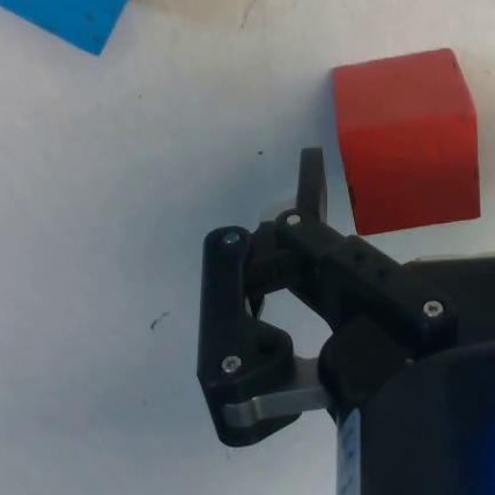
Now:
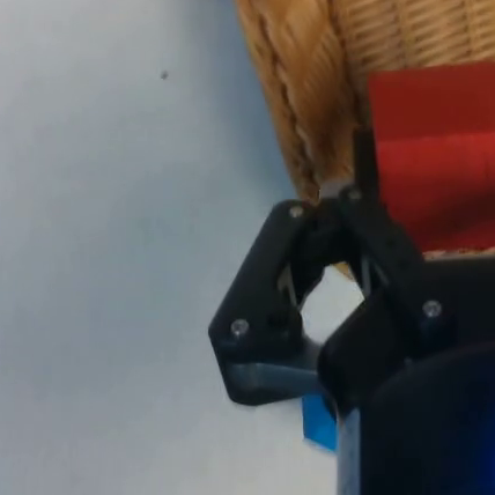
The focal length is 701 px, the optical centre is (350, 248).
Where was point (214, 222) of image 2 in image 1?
out of view
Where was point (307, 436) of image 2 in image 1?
out of view
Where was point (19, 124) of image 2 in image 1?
out of view
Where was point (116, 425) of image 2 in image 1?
out of view
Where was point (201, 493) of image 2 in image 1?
out of view
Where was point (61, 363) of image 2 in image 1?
out of view
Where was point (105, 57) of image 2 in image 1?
out of view
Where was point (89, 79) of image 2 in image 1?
out of view
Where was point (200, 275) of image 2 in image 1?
out of view
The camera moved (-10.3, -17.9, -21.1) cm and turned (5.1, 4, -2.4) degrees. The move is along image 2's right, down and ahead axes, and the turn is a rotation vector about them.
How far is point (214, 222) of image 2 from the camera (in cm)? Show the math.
Match in image 1: out of view, so can't triangulate
Estimated depth ≈ 38.0 cm
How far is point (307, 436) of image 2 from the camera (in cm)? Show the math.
Match in image 1: out of view, so can't triangulate
Estimated depth ≈ 41.4 cm
